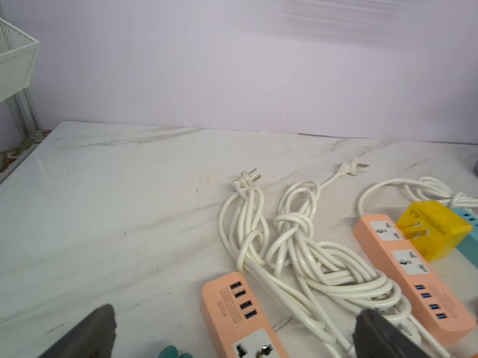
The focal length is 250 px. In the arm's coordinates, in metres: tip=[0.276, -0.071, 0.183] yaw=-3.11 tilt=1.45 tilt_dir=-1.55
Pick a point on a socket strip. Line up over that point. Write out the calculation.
Socket strip: pixel (395, 258)
Going straight down, the gripper lands: below the image
Error right in the image ≈ 0.221 m
Error up in the image ≈ 0.167 m
Image right, in the arm's axes = (cos(yaw), sin(yaw)) = (cos(-3.11), sin(-3.11)) = (-1.000, -0.032)
Image up, in the arm's axes = (-sin(yaw), cos(yaw)) = (0.032, -1.000)
Move = error right × image right + error up × image up = 0.221 × (-1.000, -0.032) + 0.167 × (0.032, -1.000) = (-0.216, -0.174) m
New position = tip + move = (0.276, -0.071) + (-0.216, -0.174) = (0.060, -0.245) m
Distance to move = √((-0.216)² + (-0.174)²) = 0.277 m
Lined up before the move (within 0.02 m)? 0.277 ≥ 0.02, so no
